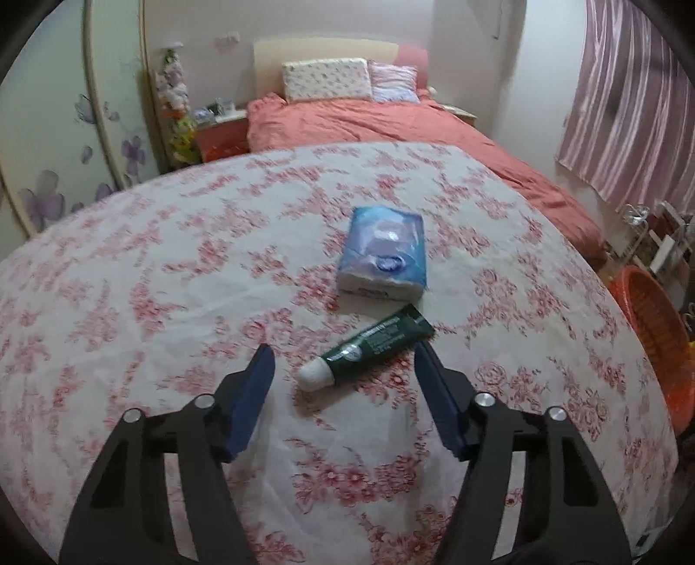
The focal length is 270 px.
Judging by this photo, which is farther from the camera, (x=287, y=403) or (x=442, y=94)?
(x=442, y=94)

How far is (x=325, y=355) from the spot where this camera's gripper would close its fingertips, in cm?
1.2

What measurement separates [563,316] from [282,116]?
1621mm

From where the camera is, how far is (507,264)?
195 millimetres

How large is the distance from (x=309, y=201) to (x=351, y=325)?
0.436ft

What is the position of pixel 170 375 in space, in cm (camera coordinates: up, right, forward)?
(-5.1, -10.0, 12.2)

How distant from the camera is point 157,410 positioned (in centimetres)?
10.6

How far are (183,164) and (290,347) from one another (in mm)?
2226

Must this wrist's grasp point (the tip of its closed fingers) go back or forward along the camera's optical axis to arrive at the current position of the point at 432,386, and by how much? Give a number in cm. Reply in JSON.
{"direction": "back", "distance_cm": 3.9}

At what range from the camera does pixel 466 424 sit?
6.7 cm

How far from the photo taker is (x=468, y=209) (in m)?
0.24

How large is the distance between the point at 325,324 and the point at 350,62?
216.4 cm

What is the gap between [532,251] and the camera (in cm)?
21.0

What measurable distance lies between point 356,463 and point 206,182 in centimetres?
30.6

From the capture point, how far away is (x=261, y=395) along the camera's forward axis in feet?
0.31

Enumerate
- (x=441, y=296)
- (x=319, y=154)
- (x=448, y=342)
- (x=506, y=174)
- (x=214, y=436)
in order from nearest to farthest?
(x=214, y=436)
(x=448, y=342)
(x=441, y=296)
(x=319, y=154)
(x=506, y=174)

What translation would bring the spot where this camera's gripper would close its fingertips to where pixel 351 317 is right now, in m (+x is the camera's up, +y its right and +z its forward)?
(0.016, 0.003, 0.025)

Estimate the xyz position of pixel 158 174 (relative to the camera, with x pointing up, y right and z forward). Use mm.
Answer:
(877, -1495, 1597)

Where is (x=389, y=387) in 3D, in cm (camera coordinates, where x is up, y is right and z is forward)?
(-5.2, 2.2, 12.9)

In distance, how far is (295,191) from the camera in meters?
0.25

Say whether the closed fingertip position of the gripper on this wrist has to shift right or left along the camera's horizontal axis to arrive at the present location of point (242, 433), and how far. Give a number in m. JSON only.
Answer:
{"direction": "left", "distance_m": 0.033}

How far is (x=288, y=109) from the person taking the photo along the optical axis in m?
1.42

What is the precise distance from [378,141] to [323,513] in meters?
1.24

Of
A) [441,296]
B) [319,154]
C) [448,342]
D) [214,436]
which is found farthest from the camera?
[319,154]

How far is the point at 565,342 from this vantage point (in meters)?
0.15

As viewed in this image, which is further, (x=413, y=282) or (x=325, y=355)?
(x=413, y=282)

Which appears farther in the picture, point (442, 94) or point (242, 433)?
point (442, 94)
